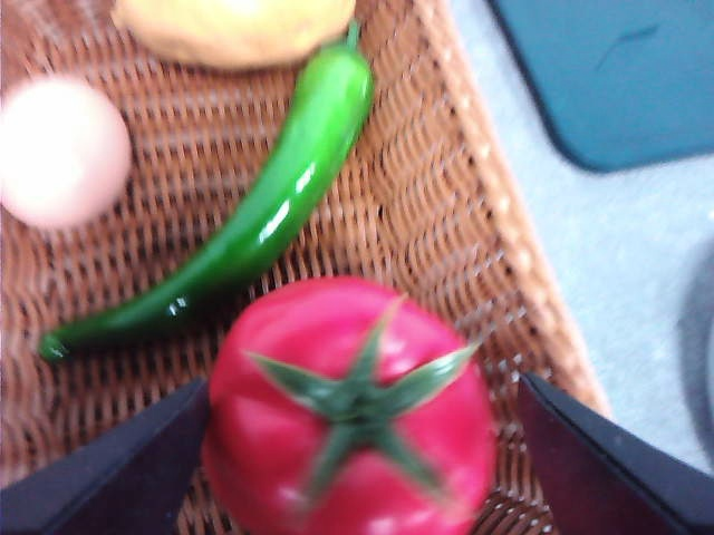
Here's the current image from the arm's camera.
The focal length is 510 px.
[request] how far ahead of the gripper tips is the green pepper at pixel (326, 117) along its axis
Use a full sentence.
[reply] To be level with the green pepper at pixel (326, 117), the gripper must still advance 102 millimeters.
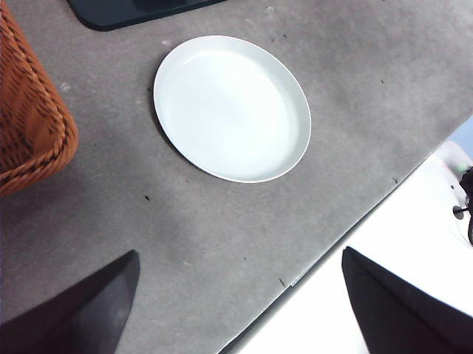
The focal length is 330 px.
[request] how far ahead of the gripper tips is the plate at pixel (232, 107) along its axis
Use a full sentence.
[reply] To be level with the plate at pixel (232, 107), the gripper must still advance 292 millimeters.
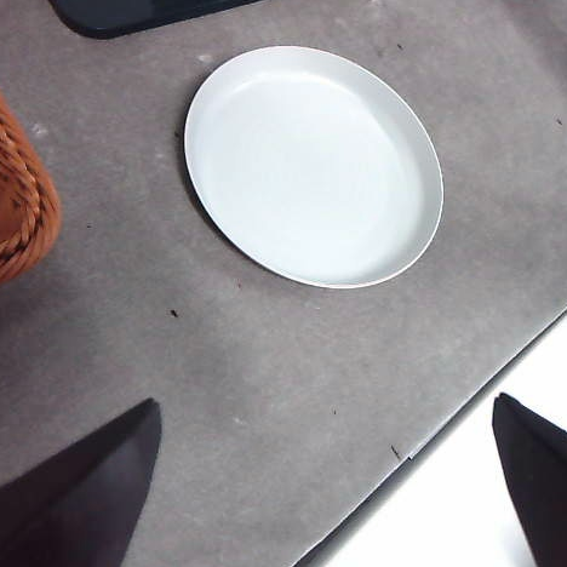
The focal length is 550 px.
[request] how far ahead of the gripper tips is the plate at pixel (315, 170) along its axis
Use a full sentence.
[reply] To be level with the plate at pixel (315, 170), the gripper must still advance 290 millimeters.
